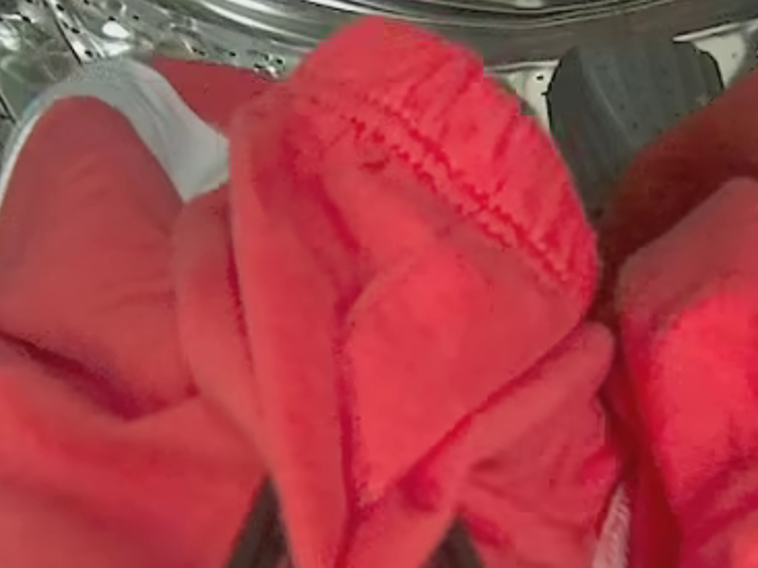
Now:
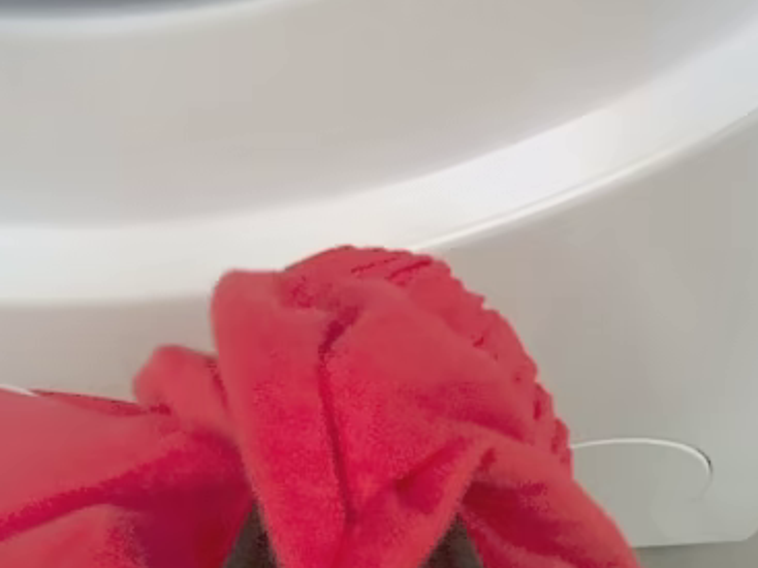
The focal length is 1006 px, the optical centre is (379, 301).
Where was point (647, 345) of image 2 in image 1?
out of view
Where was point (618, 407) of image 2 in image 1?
out of view
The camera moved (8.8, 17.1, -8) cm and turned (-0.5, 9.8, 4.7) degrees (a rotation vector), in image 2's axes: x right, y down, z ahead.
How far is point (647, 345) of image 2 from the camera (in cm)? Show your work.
Same point in image 1: out of view, so can't triangulate
Estimated depth ≈ 31.3 cm
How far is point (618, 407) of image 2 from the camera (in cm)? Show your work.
Same point in image 1: out of view, so can't triangulate
Estimated depth ≈ 34.5 cm
